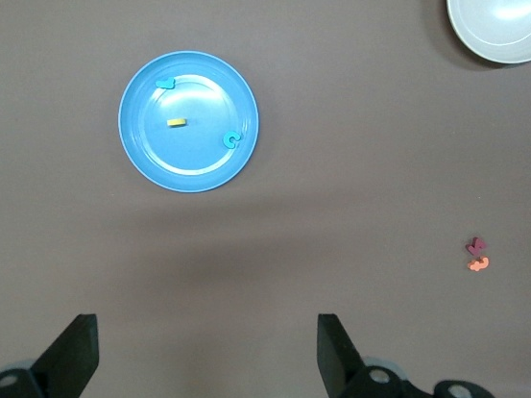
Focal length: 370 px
the blue plate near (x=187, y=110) distance from fingertips = 41.3 centimeters
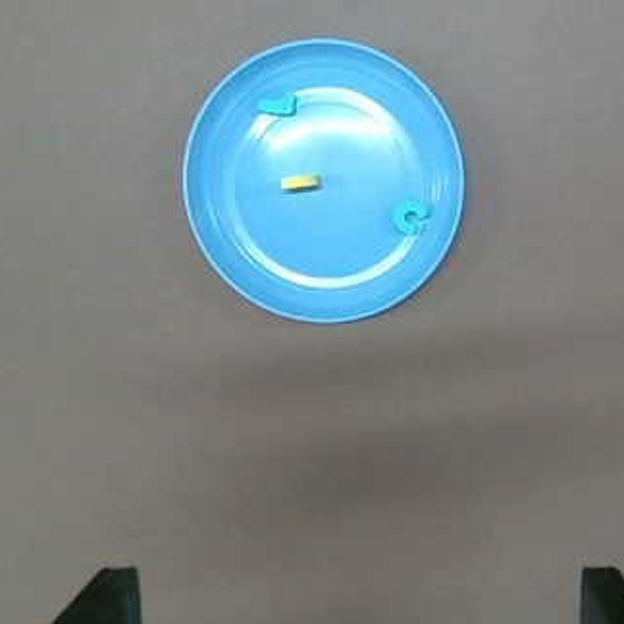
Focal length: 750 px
the blue plate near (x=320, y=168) distance from fingertips = 41.1 centimeters
